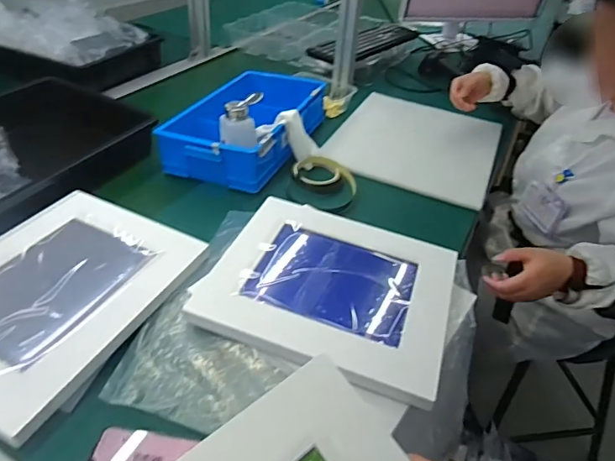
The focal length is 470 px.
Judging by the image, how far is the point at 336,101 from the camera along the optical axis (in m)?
1.057

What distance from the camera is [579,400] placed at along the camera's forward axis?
4.078ft

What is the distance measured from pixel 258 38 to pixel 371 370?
1.101m

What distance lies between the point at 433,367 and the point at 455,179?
0.420 meters

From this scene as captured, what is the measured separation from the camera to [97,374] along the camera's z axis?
0.533 meters

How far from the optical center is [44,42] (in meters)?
0.998

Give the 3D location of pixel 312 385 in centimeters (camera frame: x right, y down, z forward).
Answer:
(0.5, 11.4, 36.6)

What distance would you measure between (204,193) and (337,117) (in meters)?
0.392

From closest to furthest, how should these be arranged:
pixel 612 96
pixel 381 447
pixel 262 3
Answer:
pixel 381 447, pixel 612 96, pixel 262 3

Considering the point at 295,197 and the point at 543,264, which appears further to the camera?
the point at 295,197

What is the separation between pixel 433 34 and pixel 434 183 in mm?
846

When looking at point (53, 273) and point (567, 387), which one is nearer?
point (53, 273)

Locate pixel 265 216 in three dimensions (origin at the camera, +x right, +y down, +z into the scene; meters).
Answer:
(-0.062, -0.023, 0.698)

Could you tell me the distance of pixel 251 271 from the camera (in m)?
0.620

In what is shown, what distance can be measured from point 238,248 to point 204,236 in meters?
0.106

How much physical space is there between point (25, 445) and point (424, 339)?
1.369ft

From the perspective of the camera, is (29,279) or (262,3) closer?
(29,279)

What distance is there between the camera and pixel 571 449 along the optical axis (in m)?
1.252

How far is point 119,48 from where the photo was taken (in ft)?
3.558

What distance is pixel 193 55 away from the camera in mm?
1258

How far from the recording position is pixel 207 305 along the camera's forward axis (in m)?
0.579

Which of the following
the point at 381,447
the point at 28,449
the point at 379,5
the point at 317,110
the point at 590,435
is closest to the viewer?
the point at 381,447

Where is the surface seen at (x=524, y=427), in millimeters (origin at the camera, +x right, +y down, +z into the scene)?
(582, 522, 1304)
